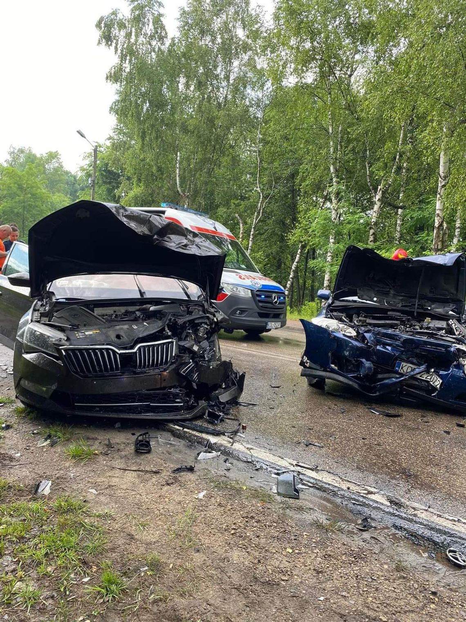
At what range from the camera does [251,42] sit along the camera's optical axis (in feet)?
76.2

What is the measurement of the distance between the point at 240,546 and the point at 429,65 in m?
12.5

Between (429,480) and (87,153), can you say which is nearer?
(429,480)

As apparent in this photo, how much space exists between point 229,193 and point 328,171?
811 centimetres

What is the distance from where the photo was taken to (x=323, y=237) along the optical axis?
16.7 m

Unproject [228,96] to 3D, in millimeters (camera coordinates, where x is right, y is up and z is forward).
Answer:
(-244, 12146, 23578)

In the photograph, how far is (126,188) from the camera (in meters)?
29.9

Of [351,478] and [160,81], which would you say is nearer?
[351,478]

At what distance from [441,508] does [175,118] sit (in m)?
24.6

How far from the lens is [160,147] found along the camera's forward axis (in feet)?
79.5

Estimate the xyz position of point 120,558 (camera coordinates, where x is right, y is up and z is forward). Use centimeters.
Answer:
(-55, -120, 202)

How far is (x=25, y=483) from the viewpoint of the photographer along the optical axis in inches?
106

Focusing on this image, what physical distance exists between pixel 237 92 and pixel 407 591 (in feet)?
82.9

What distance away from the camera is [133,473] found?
2.89 meters

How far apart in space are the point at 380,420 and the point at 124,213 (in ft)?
11.1

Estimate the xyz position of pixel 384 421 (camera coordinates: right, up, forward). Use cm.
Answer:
(161, -118, 444)

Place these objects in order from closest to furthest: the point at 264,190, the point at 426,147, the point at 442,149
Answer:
the point at 442,149 < the point at 426,147 < the point at 264,190

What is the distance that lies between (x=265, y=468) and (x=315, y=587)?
3.93ft

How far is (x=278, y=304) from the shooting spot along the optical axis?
356 inches

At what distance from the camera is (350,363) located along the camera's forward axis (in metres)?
4.89

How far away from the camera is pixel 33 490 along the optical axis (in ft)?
8.59

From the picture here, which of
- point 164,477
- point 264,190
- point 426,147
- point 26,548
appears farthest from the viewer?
point 264,190

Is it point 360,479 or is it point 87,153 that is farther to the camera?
point 87,153
